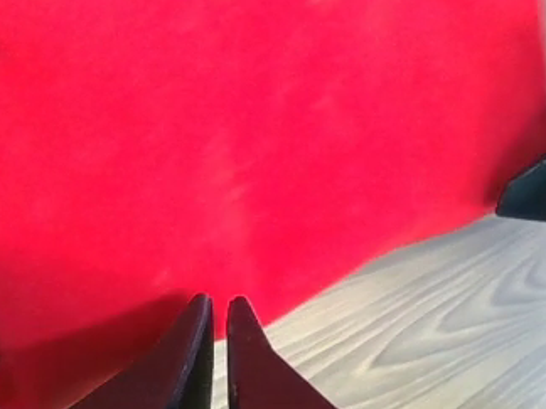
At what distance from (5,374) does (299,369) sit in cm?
10.6

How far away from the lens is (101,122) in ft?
0.477

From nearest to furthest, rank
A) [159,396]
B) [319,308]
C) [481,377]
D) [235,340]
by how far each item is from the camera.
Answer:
[159,396], [235,340], [319,308], [481,377]

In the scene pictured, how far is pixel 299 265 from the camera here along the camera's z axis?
7.59 inches

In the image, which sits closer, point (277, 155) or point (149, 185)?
point (149, 185)

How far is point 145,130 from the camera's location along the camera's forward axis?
0.154 m

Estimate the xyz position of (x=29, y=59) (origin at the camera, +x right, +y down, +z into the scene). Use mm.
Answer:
(-49, -29, 132)

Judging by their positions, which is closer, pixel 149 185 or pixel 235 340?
pixel 235 340

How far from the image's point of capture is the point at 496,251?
30.8 centimetres

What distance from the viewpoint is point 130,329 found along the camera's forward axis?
0.154m

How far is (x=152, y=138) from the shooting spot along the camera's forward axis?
155mm

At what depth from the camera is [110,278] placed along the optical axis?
0.150 meters

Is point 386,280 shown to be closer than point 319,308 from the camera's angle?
No

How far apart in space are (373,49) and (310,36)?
0.091 feet

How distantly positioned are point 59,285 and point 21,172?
0.026 meters

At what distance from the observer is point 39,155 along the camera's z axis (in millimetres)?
136

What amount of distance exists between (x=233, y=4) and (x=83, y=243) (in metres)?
0.072

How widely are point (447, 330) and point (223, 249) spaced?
0.489ft

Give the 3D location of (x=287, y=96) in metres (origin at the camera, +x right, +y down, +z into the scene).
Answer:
(0.004, -0.030, 0.185)

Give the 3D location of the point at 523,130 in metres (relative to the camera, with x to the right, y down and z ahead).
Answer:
(0.098, -0.029, 0.264)

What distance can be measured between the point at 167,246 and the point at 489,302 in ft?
0.650

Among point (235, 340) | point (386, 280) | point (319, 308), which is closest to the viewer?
point (235, 340)

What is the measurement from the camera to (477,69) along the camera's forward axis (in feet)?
0.798
